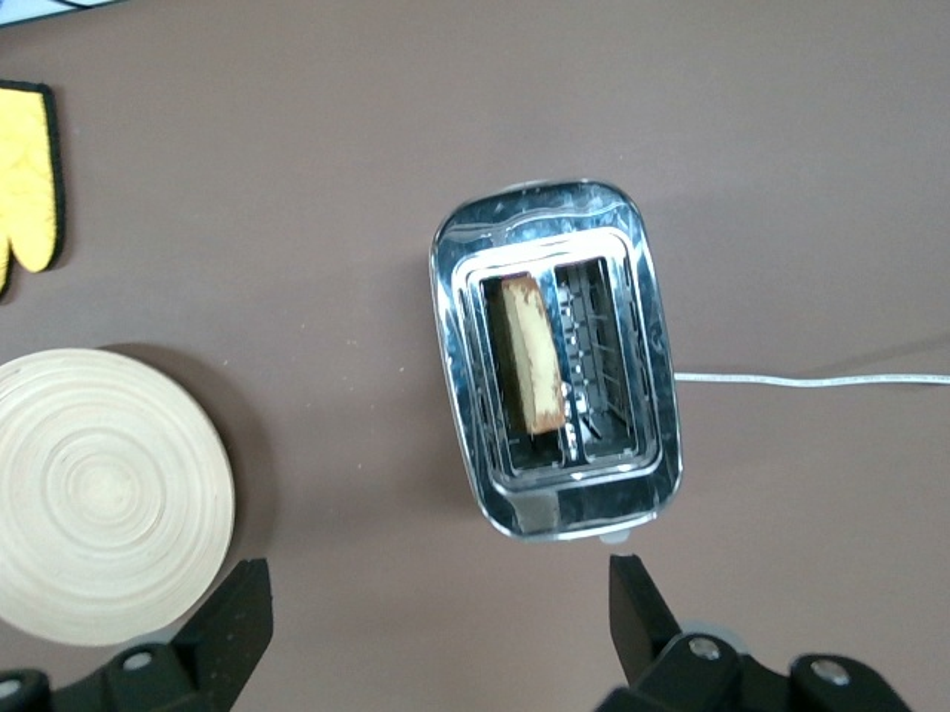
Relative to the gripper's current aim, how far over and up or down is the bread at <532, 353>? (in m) Right: 0.047m, up: 0.038m.
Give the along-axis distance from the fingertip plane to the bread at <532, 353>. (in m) 0.212m.
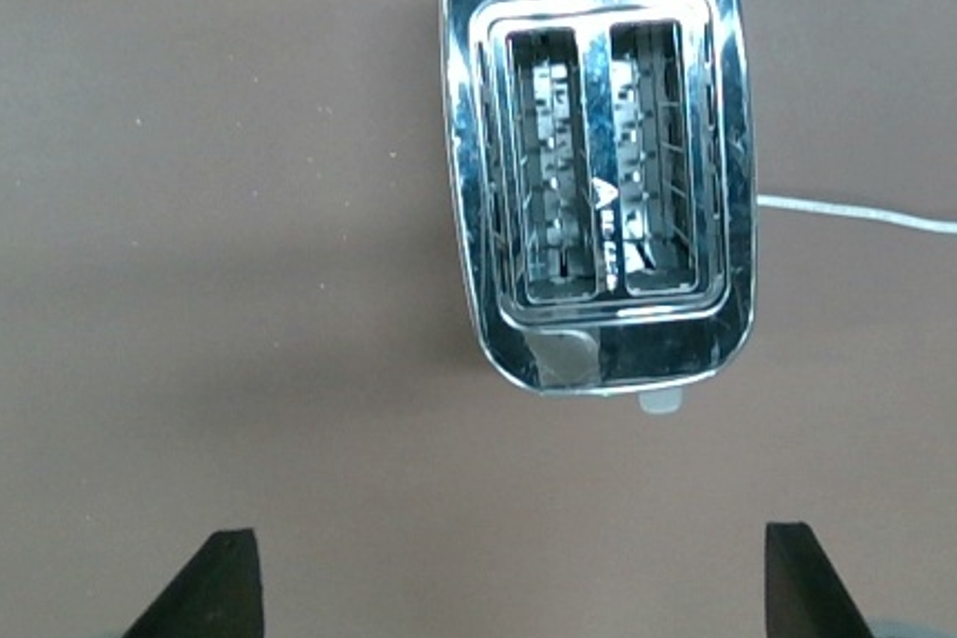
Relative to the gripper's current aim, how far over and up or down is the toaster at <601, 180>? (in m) Right: 0.030m, up: 0.052m.
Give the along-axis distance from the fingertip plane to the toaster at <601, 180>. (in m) 0.292m.
